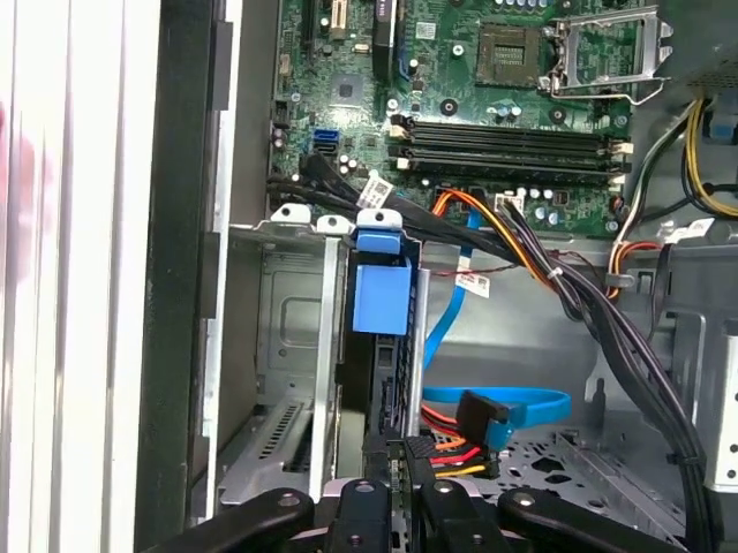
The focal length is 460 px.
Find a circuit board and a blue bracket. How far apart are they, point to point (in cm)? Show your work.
Circuit board: at (442, 81), depth: about 31.4 cm
Blue bracket: at (383, 287), depth: about 17.8 cm
Gap across the image: about 14.8 cm
Depth gap = 31.4 - 17.8 = 13.6 cm
Total distance = sqrt(gap across the image^2 + depth gap^2) = sqrt(14.8^2 + 13.6^2) = 20.1 cm
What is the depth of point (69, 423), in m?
0.34
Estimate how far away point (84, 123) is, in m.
0.34
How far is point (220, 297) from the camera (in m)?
0.17
